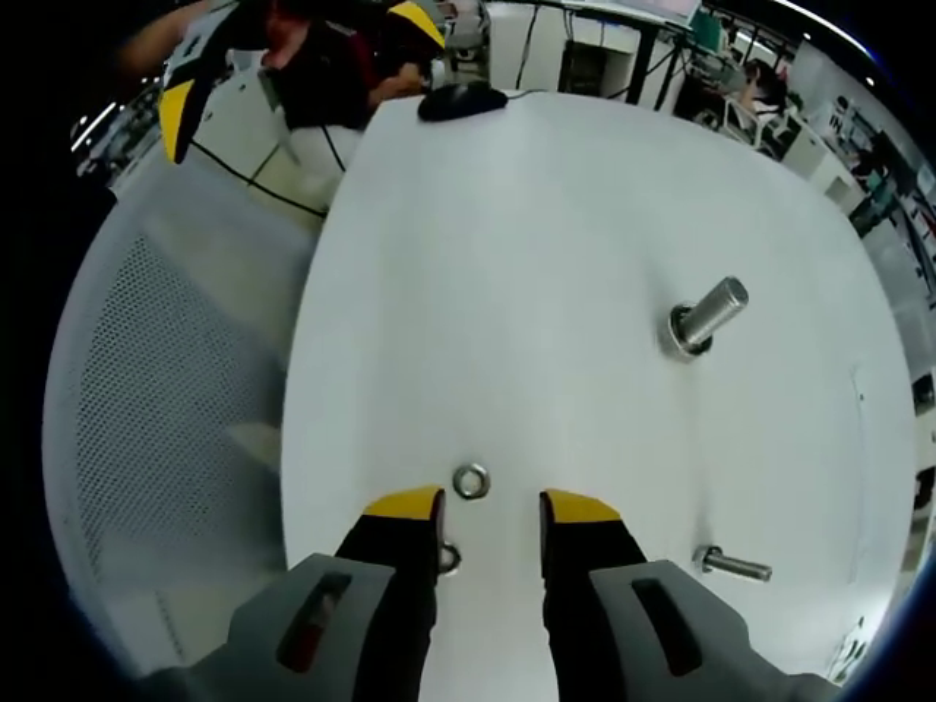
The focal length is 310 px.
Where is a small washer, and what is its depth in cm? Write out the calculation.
Position in the image: (470, 478)
Edge pixels: (452, 481), (489, 481)
Size in the image = 489 - 452 = 37 px
Physical size ≈ 1.8 cm
Distance from the camera = focal length · physical size / size in the image = 310 · 1.8 / 37 = 15.1 cm
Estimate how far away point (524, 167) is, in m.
0.233
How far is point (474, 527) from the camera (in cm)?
14.0
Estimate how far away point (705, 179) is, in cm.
24.0
